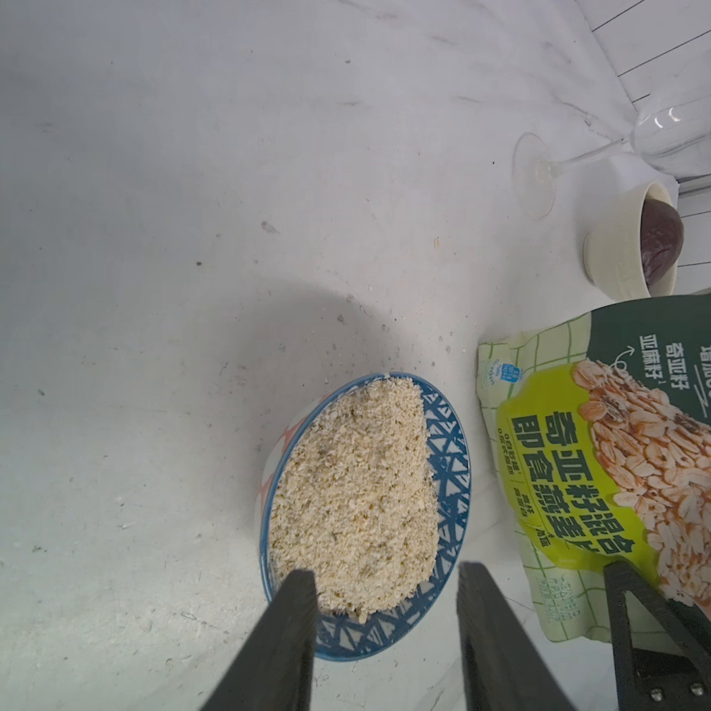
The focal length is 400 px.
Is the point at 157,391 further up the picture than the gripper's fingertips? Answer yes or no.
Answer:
yes
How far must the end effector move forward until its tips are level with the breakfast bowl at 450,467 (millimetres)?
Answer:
107 millimetres
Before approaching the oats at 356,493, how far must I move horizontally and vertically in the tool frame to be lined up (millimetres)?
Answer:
left 3 millimetres and down 37 millimetres
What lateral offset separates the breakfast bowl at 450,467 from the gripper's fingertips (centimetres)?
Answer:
right 5 centimetres
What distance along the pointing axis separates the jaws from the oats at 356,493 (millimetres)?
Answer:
64 millimetres
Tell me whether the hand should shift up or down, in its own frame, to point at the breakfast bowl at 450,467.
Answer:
down
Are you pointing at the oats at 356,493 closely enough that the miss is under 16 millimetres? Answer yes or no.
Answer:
no
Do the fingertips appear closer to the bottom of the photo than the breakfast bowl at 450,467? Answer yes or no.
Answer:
yes
